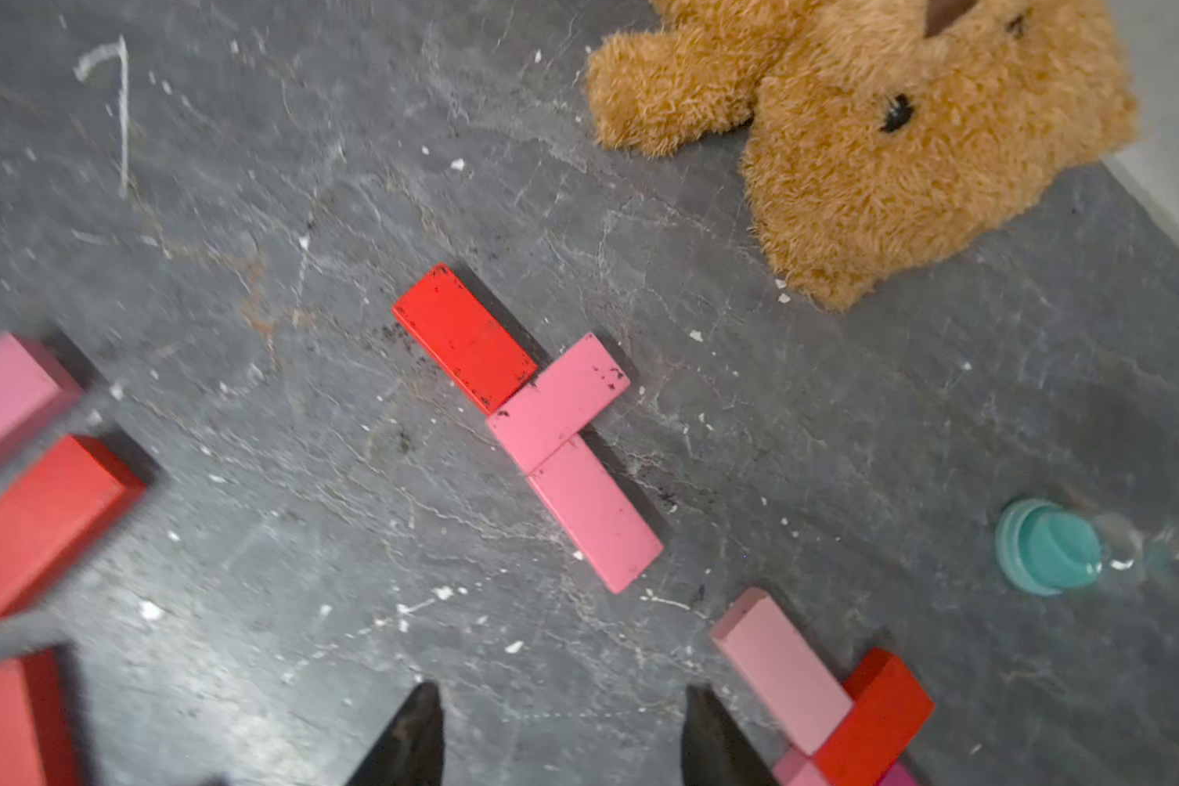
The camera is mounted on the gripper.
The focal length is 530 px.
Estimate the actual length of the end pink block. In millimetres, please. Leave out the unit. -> 60
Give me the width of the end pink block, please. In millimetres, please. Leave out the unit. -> 29
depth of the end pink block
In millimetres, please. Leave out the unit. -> 226
